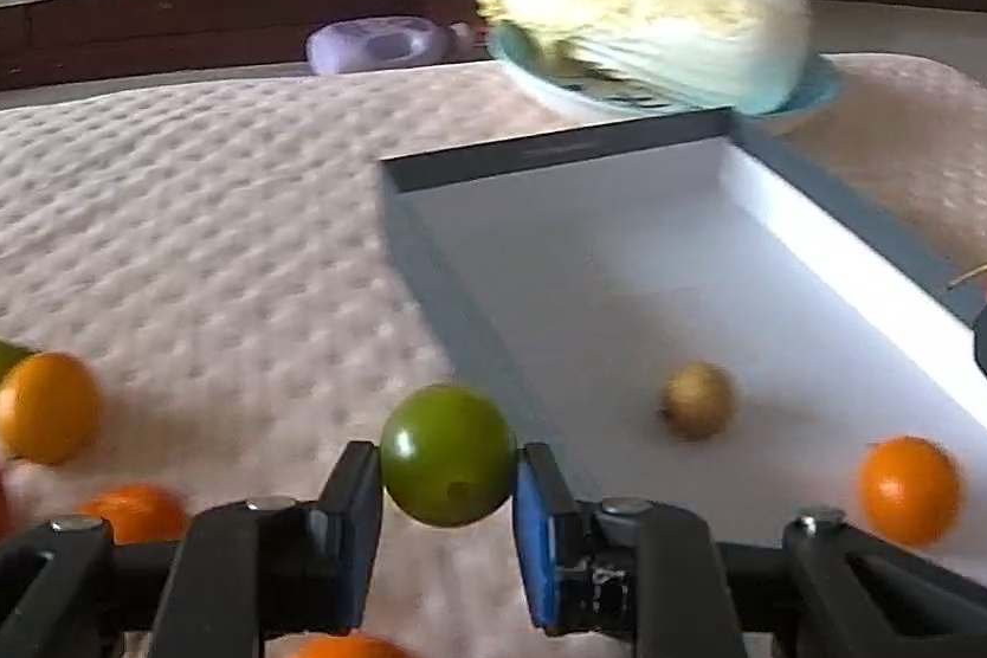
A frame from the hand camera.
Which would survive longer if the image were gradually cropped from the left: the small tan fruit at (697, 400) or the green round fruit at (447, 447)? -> the small tan fruit
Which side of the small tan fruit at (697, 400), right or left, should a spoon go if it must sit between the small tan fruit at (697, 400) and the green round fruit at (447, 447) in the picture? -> left
